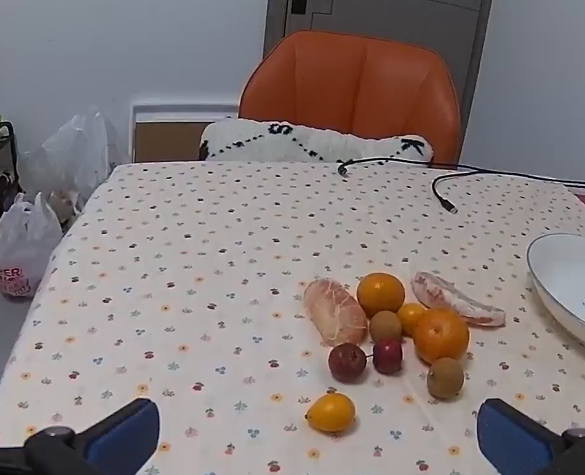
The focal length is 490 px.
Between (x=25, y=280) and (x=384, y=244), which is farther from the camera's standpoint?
(x=25, y=280)

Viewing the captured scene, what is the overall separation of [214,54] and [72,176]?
0.68 metres

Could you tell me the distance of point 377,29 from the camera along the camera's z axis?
172.2cm

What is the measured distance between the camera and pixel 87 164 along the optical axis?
5.082 feet

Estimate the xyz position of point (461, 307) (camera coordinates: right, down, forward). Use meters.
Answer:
(0.138, 0.056, 0.374)

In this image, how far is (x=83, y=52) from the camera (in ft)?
5.26

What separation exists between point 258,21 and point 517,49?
3.121 ft

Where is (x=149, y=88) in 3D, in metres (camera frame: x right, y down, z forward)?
(-0.543, -0.573, 1.722)

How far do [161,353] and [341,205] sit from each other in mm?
307

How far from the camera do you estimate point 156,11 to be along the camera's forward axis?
5.202 feet

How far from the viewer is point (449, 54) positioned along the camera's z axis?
1.80 metres

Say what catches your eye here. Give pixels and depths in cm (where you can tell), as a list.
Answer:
- orange chair [352,96]: 104.9 cm
- small yellow kumquat [331,413]: 27.3 cm
- white plate [573,303]

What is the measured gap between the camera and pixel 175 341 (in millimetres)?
338

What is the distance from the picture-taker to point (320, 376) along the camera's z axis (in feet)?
1.05

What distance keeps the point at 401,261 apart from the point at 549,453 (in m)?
0.38

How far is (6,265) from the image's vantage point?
140.3cm

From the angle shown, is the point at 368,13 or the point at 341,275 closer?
the point at 341,275
